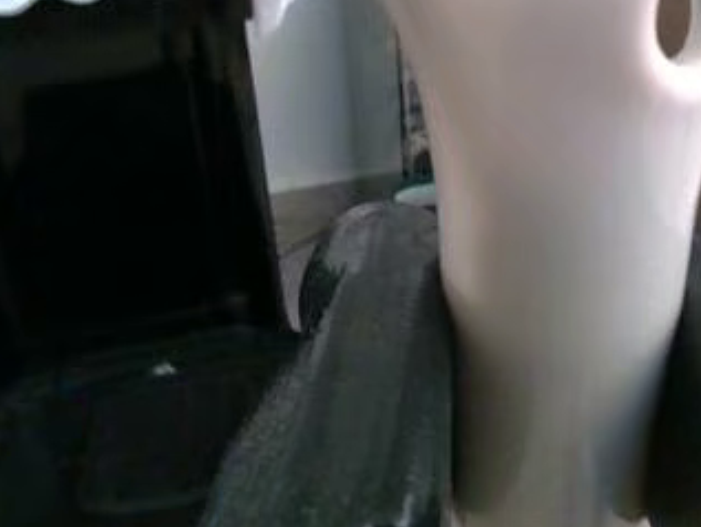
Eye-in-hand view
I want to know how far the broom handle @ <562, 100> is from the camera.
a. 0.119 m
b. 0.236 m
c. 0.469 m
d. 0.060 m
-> d
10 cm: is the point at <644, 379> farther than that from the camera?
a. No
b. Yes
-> a
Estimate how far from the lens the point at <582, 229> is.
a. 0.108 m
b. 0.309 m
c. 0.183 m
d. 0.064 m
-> d
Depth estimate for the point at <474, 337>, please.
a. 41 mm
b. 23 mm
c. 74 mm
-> c
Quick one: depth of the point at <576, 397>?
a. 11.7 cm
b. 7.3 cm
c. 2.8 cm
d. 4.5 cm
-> b
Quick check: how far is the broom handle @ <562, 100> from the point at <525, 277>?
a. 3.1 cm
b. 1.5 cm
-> b
